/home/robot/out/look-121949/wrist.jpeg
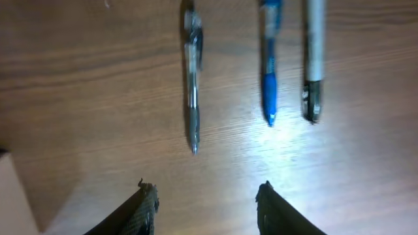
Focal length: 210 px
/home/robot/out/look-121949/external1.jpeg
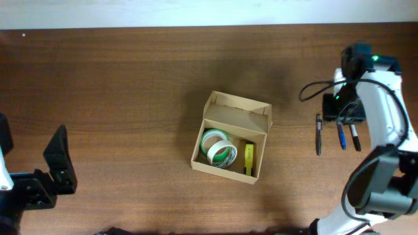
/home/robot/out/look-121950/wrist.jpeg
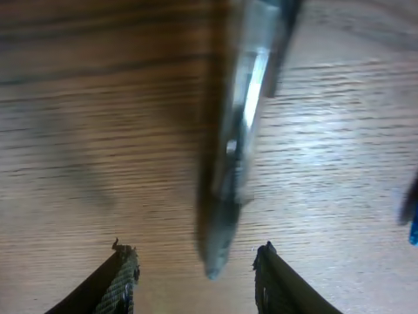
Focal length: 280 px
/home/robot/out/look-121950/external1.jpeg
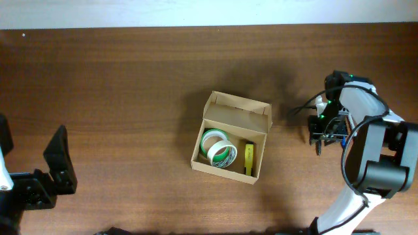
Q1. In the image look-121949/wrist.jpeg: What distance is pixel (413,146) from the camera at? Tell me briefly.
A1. Pixel (413,146) appears at a camera distance of 26.8 centimeters.

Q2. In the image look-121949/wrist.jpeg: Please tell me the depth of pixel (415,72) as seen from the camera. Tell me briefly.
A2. The camera is separated from pixel (415,72) by 21.8 centimeters.

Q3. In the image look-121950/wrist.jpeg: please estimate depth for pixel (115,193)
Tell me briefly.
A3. The depth of pixel (115,193) is 10.0 centimeters.

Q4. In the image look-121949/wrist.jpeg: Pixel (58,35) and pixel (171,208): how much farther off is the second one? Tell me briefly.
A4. From the viewpoint, pixel (171,208) is farther than pixel (58,35) by approximately 10.4 centimeters.

